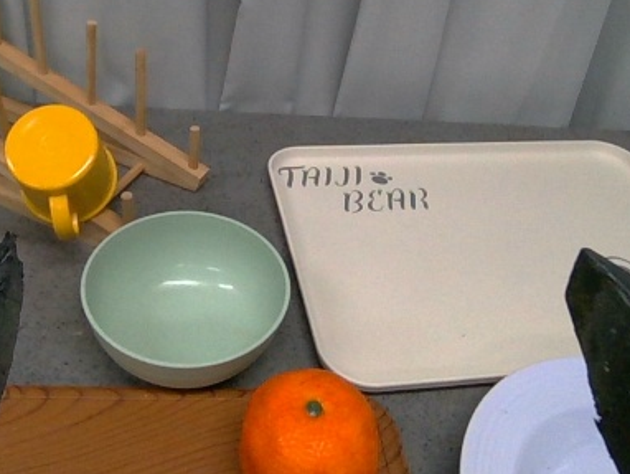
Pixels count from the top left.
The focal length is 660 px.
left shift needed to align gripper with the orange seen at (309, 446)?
no

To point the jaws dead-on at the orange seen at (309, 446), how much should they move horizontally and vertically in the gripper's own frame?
28 millimeters to the right and 215 millimeters down

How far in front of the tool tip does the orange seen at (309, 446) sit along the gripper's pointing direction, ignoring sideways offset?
122 millimeters

